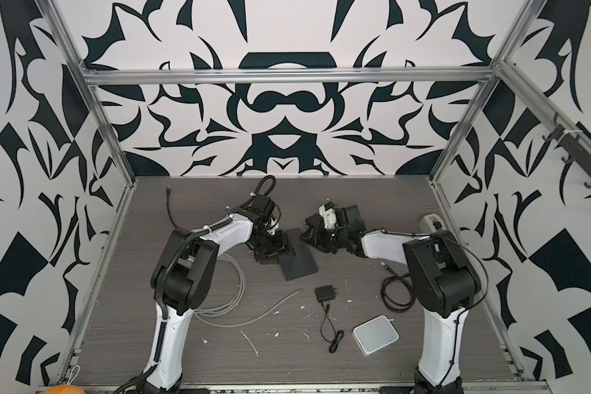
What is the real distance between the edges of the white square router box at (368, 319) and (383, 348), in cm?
7.6
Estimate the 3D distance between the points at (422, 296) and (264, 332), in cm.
44.6
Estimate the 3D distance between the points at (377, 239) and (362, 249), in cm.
6.4
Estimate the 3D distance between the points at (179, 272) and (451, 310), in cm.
48.4
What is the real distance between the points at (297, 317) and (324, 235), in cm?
24.3
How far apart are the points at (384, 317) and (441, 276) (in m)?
0.364
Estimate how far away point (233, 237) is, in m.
0.695
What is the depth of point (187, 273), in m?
0.570
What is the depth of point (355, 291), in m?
0.941
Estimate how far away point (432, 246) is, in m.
0.612
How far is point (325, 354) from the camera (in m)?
0.833
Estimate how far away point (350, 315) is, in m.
0.894
